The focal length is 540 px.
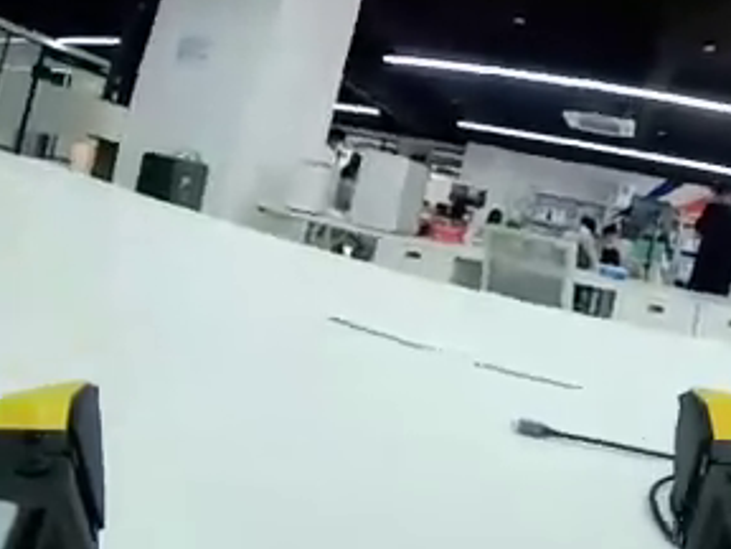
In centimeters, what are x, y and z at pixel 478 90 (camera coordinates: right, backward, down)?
(110.5, -491.1, -177.0)

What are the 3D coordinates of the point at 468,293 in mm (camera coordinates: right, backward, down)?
(218, -1135, 44)

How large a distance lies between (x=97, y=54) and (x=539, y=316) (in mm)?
5788

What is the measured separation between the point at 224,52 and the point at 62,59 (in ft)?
11.32

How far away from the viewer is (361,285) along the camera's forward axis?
3.112 feet

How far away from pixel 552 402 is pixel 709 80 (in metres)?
4.86

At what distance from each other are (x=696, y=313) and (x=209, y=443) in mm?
2457

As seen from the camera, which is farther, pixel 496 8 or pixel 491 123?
pixel 491 123

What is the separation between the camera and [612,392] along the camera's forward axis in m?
0.53

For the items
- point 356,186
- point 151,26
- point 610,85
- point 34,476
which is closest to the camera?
point 34,476

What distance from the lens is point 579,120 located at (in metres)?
4.82

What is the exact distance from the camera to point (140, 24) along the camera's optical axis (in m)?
3.55

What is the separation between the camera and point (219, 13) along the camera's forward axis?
10.402 ft

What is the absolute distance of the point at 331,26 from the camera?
11.808 ft

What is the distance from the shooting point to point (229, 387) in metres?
0.36

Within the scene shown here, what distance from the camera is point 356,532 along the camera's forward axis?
0.23 m

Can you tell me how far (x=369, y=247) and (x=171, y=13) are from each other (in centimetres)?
223.7

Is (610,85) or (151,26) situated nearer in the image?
(151,26)

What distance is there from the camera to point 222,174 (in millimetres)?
3148

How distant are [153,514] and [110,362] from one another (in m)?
0.17

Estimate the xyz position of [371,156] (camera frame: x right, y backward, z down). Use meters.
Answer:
(0.034, -2.843, -0.635)

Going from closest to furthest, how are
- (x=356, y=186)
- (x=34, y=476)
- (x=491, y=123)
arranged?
(x=34, y=476), (x=356, y=186), (x=491, y=123)

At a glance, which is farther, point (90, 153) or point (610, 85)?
point (610, 85)
